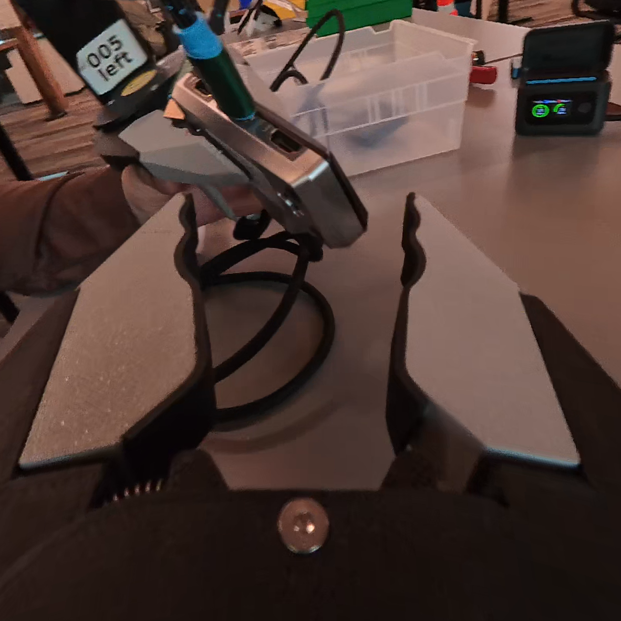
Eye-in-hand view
Operator: Where along the depth axis is the table located at (561, 248), counting from the camera, in millimetres?
Robot: Maybe 283 millimeters.
Operator: I'm trying to figure out how much farther back the surface at (589, 62) is than the surface at (495, 443). Any idea, in millimetres?
Robot: 310 millimeters farther.
Operator: Is the surface at (310, 167) further away from the camera than the surface at (309, 381)? (Y/N)
Robot: N
